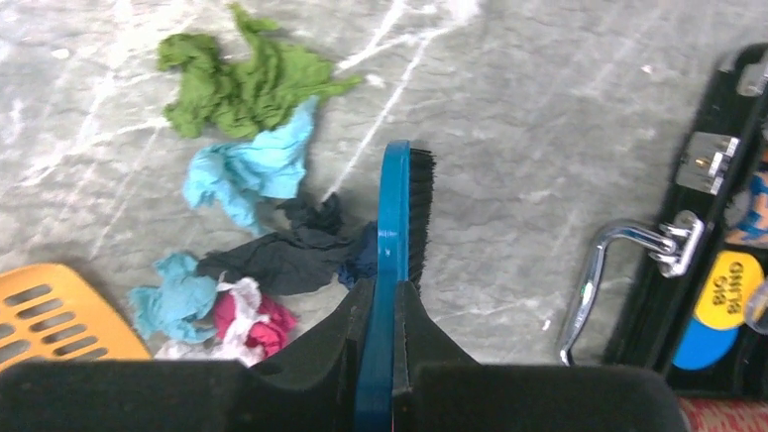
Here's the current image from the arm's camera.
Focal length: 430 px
Prompt: Tell me the sideways distance I'd have to cover to line up with the orange slotted scoop. [cm] Spell it out.
Response: Seventeen centimetres left.

Prompt: What's the distance from my viewpoint to the orange slotted scoop in cm? Spell it out.
Response: Twenty-one centimetres.

